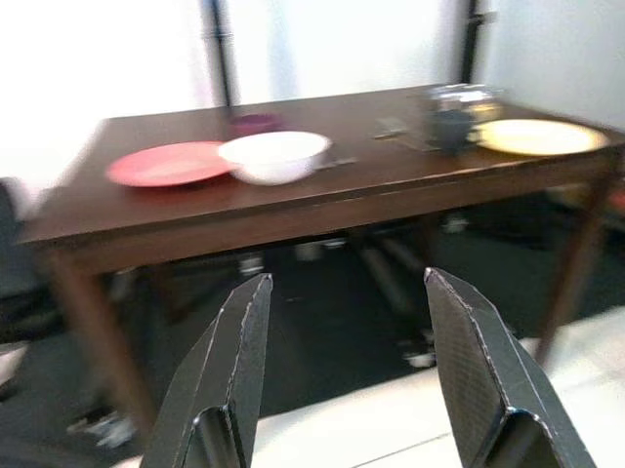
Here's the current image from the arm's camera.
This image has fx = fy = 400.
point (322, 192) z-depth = 0.551 m
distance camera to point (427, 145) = 0.712 m
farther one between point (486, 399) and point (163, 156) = point (163, 156)
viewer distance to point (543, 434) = 0.063 m
